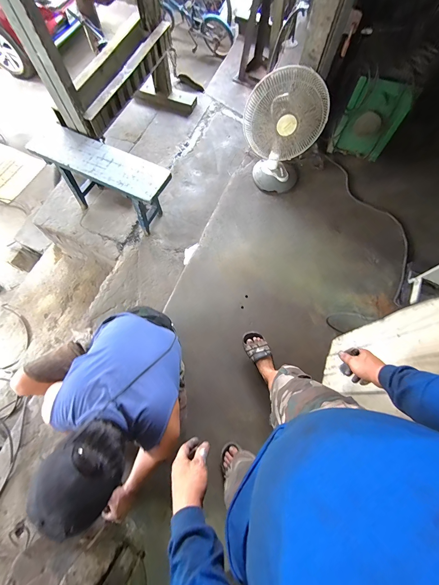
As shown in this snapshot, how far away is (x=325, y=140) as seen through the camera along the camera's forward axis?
1.726 metres

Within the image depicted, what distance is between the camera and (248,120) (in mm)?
1316

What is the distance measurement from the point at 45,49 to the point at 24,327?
181.8 centimetres

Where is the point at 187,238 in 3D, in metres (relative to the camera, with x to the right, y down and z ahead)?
(-0.229, -0.385, 1.860)

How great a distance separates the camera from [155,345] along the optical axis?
97.7 centimetres

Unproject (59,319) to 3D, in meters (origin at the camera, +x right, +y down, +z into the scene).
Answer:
(-1.128, 0.192, 1.847)

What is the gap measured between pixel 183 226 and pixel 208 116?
1108mm

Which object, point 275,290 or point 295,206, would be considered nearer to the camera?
point 275,290

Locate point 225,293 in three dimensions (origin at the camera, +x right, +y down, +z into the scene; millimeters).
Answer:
(32, 4, 1473)

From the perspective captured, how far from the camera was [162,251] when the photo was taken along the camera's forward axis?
1.804 metres

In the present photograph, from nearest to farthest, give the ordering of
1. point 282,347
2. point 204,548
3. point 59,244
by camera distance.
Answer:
1. point 204,548
2. point 282,347
3. point 59,244

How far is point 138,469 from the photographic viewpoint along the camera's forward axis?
1079 mm

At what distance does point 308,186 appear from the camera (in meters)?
1.709

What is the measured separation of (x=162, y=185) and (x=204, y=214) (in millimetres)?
489

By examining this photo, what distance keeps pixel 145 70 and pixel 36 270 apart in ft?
6.042

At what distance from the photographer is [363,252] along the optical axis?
1.578m

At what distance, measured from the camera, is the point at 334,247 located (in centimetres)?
159.7

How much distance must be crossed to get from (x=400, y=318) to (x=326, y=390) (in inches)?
17.40

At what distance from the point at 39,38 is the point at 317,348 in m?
1.952

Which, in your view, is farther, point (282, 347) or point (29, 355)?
point (29, 355)

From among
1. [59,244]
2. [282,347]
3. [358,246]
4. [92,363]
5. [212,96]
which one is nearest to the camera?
[92,363]

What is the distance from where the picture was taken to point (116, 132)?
211.3cm

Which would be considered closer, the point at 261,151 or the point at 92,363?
the point at 92,363
